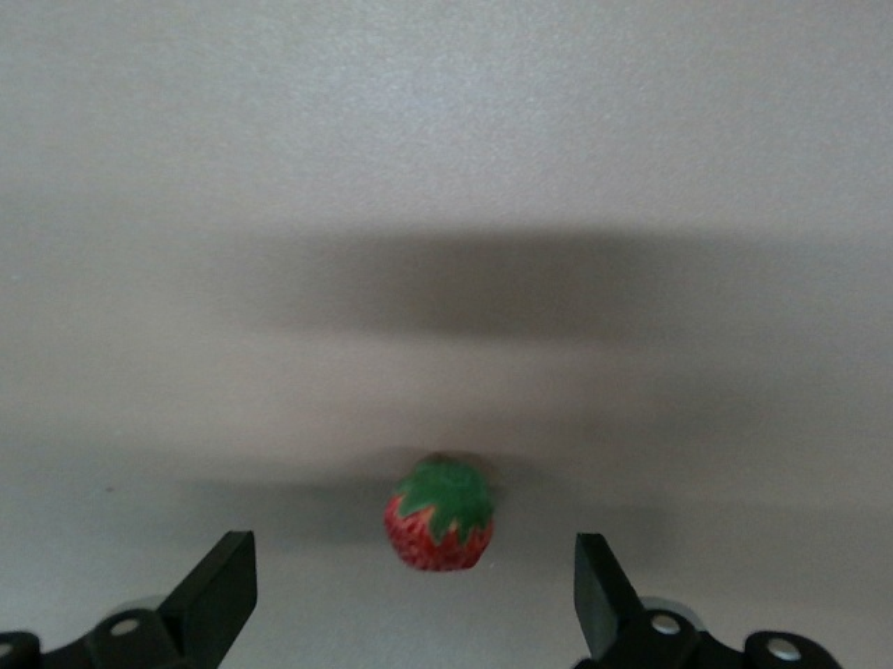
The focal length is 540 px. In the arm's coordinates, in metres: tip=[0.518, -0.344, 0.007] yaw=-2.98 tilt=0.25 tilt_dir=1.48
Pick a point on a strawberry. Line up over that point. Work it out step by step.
Strawberry: pixel (438, 514)
Going straight down, the gripper lands at: (416, 544)
Gap right in the picture: about 0.008 m
Gap up in the picture: about 0.018 m
Picture right, in the arm's axes = (cos(yaw), sin(yaw)) = (cos(-2.98), sin(-2.98)) = (-0.987, -0.161)
Picture up, in the arm's axes = (-sin(yaw), cos(yaw)) = (0.161, -0.987)
Move = gap right * picture right + gap up * picture up = 0.008 * (-0.987, -0.161) + 0.018 * (0.161, -0.987) = (-0.005, -0.019) m
New position = tip + move = (0.518, -0.344) + (-0.005, -0.019) = (0.513, -0.363) m
Length of the move = sqrt((-0.005)^2 + (-0.019)^2) = 0.01965 m
Already lined up (within 0.02 m)? 0.01965 < 0.02, so yes
